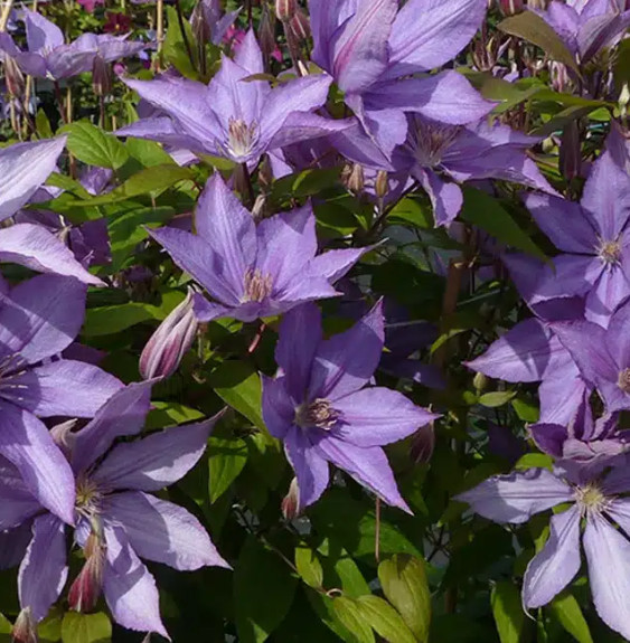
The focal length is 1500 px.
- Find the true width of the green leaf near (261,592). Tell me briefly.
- The green leaf near (261,592) is roughly 3.7 cm across.
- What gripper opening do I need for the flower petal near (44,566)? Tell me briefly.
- The width across the flower petal near (44,566) works out to 2.4 cm.
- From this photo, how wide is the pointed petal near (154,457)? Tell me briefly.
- A gripper closing on the pointed petal near (154,457) needs an opening of about 2.9 cm.
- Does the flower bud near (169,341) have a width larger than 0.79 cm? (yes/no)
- Yes
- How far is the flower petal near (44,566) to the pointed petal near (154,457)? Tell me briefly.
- The flower petal near (44,566) and the pointed petal near (154,457) are 8.2 cm apart.
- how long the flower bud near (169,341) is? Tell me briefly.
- The length of the flower bud near (169,341) is about 5.2 cm.
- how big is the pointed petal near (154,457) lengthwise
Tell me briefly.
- Taking its longest dimension, the pointed petal near (154,457) measures about 7.5 cm.
